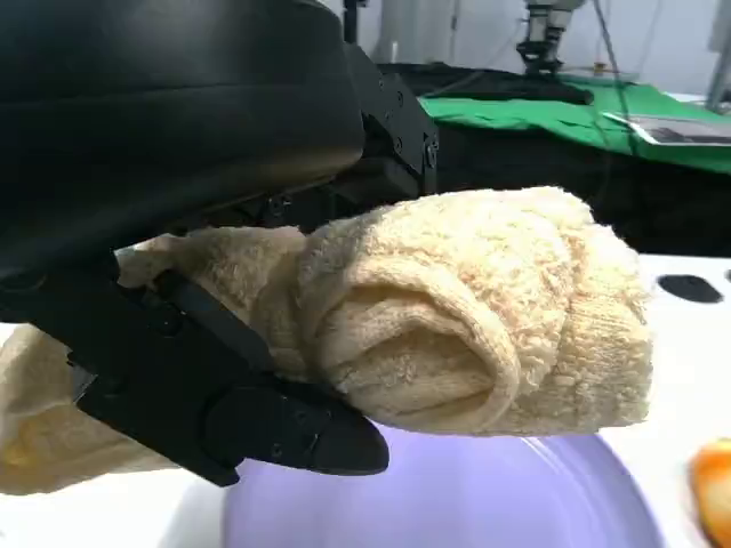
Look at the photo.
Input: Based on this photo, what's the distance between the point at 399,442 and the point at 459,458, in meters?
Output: That's roughly 0.035 meters.
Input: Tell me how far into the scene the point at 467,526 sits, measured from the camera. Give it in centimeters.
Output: Estimated at 21.8 centimeters.
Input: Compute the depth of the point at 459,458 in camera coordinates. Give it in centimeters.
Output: 25.3 centimeters or so.
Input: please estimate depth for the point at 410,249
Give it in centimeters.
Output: That's 9.8 centimeters.
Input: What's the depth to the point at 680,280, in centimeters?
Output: Somewhere near 46.9 centimeters.
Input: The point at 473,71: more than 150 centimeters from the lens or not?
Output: Nope
